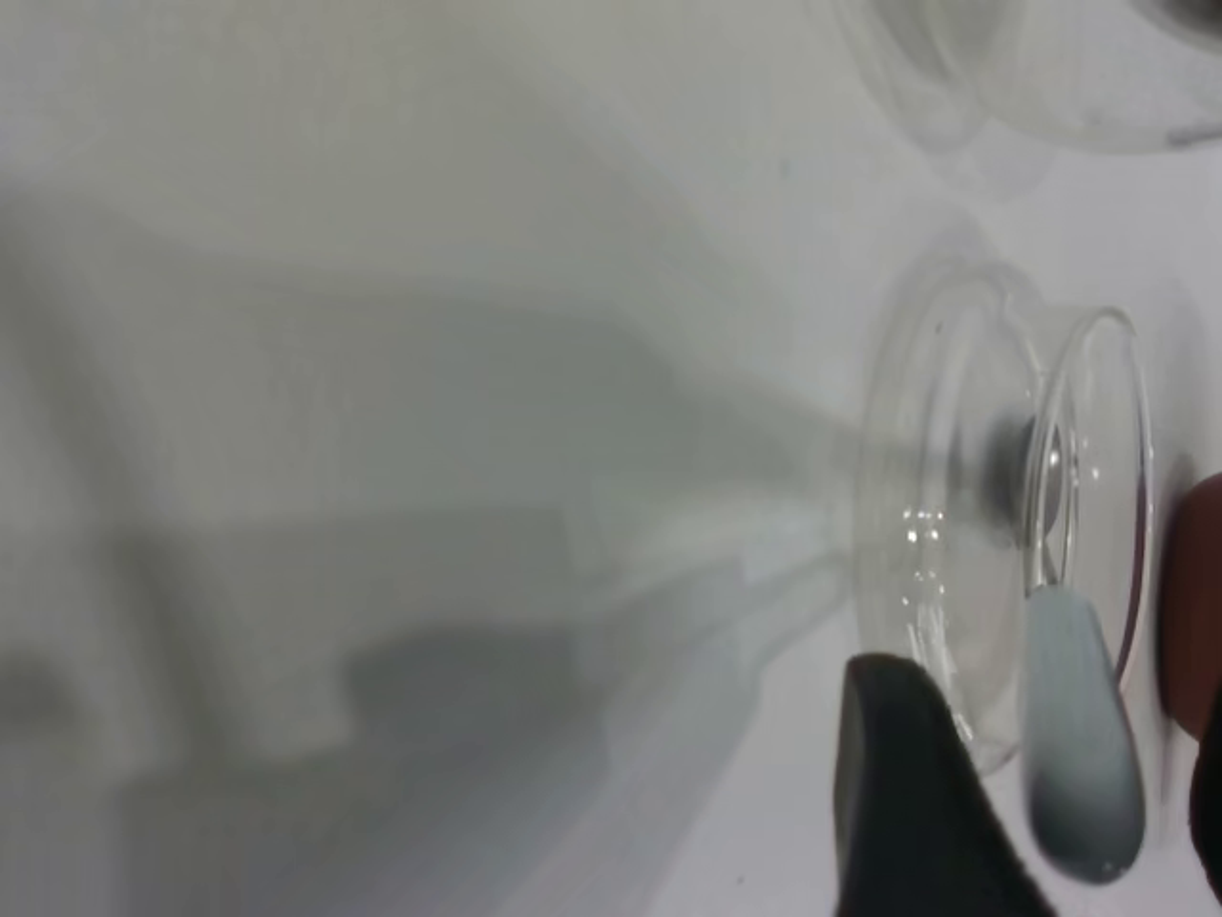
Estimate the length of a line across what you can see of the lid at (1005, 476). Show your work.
True span ≈ 9.7 cm
Edge pixels: (987, 771), (1018, 273)
Span in the image = √((1018 − 987)² + (771 − 273)²) = 499 px
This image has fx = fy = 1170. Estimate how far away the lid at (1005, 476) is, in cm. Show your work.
Distance = focal length × true span ÷ span in the image = 1170 × 9.7 ÷ 499 = 22.7 cm
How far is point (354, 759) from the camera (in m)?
0.10
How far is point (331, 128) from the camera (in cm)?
9.2
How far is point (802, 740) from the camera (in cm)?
16.2
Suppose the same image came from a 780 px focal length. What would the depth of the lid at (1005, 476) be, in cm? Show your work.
Distance = focal length × true span ÷ span in the image = 780 × 9.7 ÷ 499 = 15.2 cm
